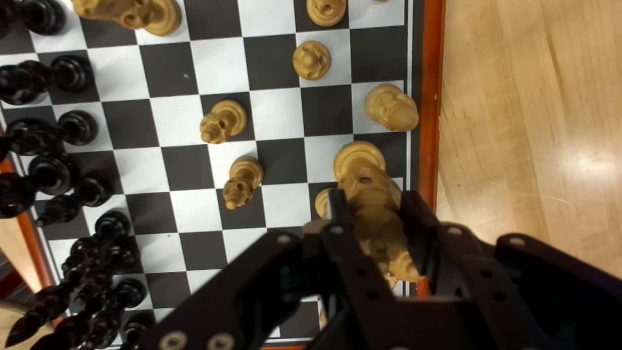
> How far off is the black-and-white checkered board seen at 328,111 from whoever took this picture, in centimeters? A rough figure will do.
I'd estimate 28 cm.
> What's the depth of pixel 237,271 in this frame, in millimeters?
102 mm, roughly.
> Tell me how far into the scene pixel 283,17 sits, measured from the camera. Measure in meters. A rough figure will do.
Close to 0.26 m.
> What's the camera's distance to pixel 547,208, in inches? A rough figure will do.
Maybe 13 in.
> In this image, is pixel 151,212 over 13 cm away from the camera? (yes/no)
yes
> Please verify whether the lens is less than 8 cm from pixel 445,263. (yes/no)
no
